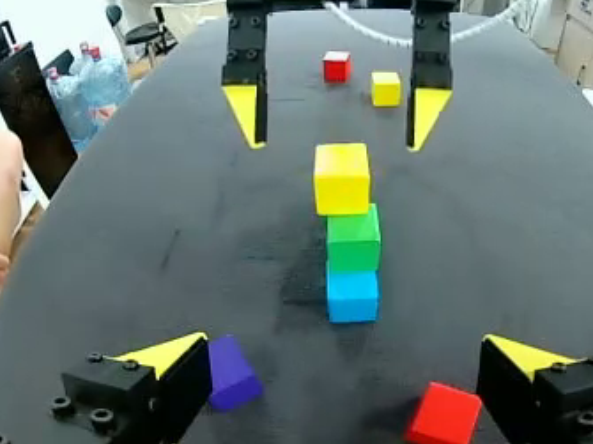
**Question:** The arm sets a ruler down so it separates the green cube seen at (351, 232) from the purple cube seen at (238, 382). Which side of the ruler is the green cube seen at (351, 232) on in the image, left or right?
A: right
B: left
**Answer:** A

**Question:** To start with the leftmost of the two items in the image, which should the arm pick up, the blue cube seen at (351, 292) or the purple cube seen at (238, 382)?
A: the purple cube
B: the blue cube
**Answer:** A

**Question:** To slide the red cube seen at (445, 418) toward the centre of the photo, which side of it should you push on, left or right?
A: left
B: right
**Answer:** B

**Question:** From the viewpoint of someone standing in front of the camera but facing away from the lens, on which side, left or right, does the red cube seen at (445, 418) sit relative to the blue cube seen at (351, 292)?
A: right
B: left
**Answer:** A

